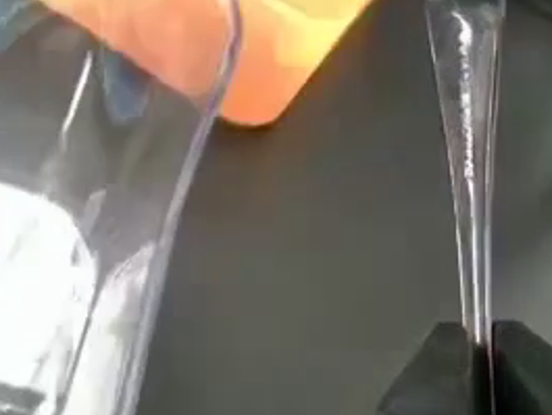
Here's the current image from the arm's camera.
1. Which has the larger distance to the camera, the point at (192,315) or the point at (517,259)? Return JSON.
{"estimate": "point at (517,259)"}
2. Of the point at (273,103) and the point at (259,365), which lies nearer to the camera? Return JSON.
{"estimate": "point at (259,365)"}
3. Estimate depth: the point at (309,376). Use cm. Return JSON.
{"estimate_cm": 23.1}
